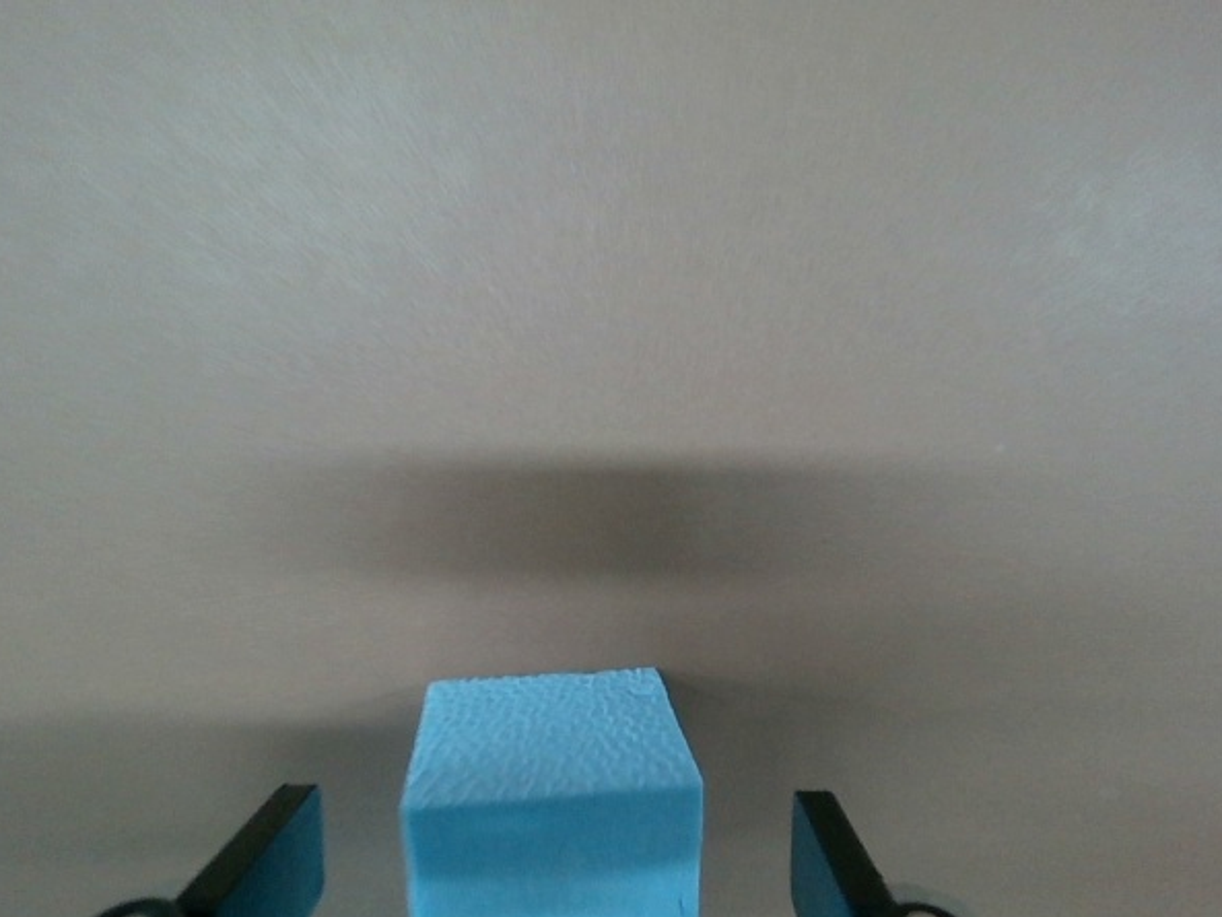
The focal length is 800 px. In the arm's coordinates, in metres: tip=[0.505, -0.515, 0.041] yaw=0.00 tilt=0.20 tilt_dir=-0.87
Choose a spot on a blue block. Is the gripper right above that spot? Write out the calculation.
Blue block: pixel (549, 827)
Going straight down, the gripper lands at: (560, 805)
Offset right in the picture ≈ -0.002 m
Offset up in the picture ≈ 0.002 m
Picture right, in the arm's axes = (cos(yaw), sin(yaw)) = (cos(0.00), sin(0.00)) = (1.000, 0.000)
Picture up, in the arm's axes = (-sin(yaw), cos(yaw)) = (0.000, 1.000)
Move = offset right × picture right + offset up × picture up = -0.002 × (1.000, 0.000) + 0.002 × (0.000, 1.000) = (-0.002, 0.002) m
New position = tip + move = (0.505, -0.515) + (-0.002, 0.002) = (0.503, -0.513) m
Length of the move = √((-0.002)² + 0.002²) = 0.003 m
Lined up (within 0.02 m)? 0.003 < 0.02, so yes
